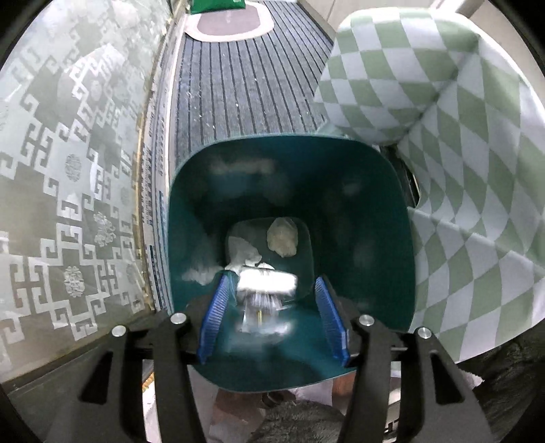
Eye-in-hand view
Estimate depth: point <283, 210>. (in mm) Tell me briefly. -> Its depth is about 402 mm.
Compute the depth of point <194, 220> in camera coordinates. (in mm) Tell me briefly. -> About 225 mm from the camera.
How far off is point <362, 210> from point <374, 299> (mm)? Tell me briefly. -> 116 mm
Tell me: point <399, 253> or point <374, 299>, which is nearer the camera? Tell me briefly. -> Closer: point <399, 253>
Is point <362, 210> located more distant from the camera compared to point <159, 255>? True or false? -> False.
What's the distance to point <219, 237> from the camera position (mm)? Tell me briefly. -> Maybe 391 mm.
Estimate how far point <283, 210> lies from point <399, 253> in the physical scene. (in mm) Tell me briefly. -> Best guess: 243 mm.
